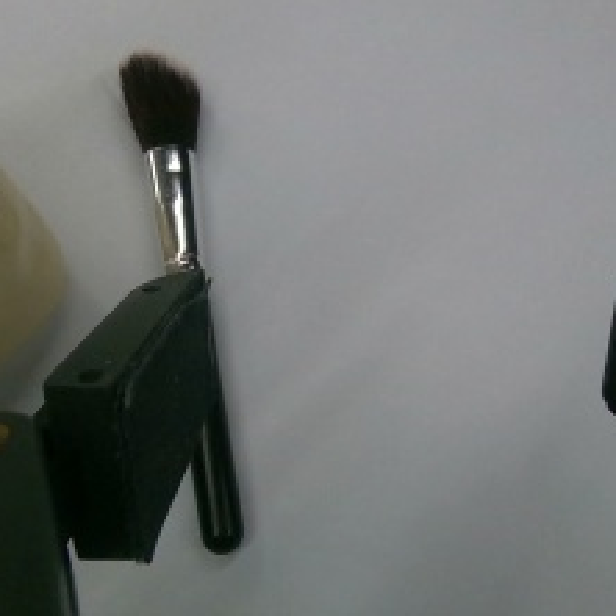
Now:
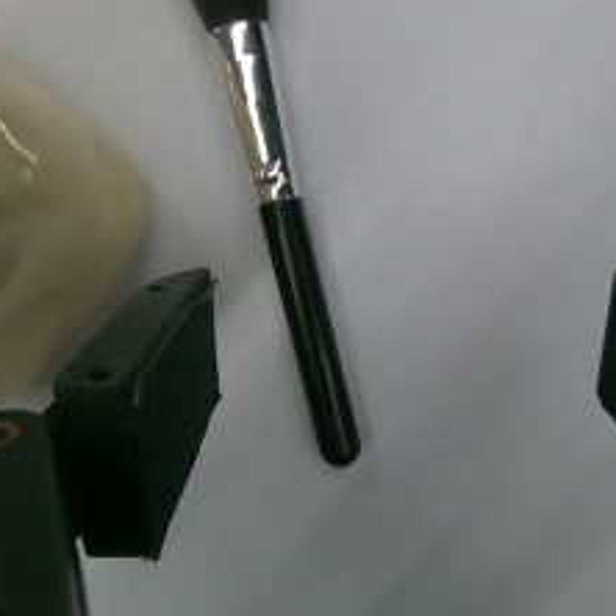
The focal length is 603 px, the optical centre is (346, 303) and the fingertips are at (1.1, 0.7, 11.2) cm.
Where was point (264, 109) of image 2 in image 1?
[186, 211]
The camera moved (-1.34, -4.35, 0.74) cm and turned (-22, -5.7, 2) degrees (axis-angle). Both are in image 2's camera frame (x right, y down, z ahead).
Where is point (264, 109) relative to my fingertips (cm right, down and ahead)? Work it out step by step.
In image 1: (186, 211)
Lens distortion: small
Without the rotation = (186, 211) rotated by (22, 5.7, -2) degrees = (223, -43)
Shift in y = -43 − 109 = -152 px
Pixels from centre = -43 − 303 = -346 px
Depth = (focal length × move down − pixels from centre × move ahead) ÷ shift = (603 × (-4.35) − (-346) × 0.74) ÷ (-152) = (-2623.05 − (-256.04)) ÷ (-152) = -2367.01 ÷ (-152) = 15.6 cm
Right of the camera = (x − centre x) × depth ÷ focal length = (264 − 346) × 15.6 ÷ 603 = -2.1 cm
Down from the camera = (y − centre y) × depth ÷ focal length = (109 − 303) × 15.6 ÷ 603 = -5.0 cm
Offset = (right, down, depth) − fingertips = (-2.1, -5.0, 15.6) − (1.1, 0.7, 11.2) = (-3.2, -5.7, 4.4) cm
Between the fingers? no
